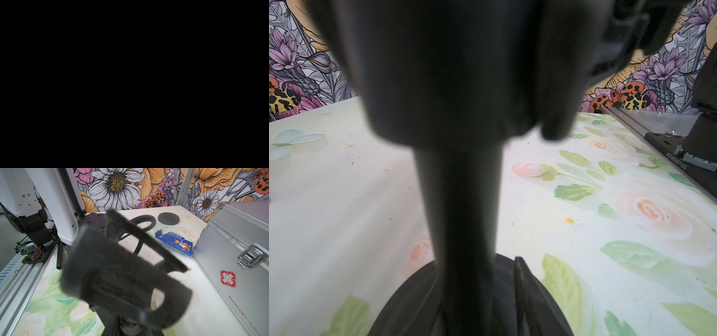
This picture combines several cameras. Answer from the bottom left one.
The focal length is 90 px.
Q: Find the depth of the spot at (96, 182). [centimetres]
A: About 52.2 cm
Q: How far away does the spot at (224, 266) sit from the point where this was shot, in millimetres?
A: About 220 mm
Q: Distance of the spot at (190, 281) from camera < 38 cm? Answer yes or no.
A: Yes
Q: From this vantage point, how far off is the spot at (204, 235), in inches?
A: About 10.6 in
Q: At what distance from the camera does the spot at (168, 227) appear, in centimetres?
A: About 46.4 cm
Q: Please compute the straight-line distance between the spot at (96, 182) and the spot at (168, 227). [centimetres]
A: About 45.7 cm
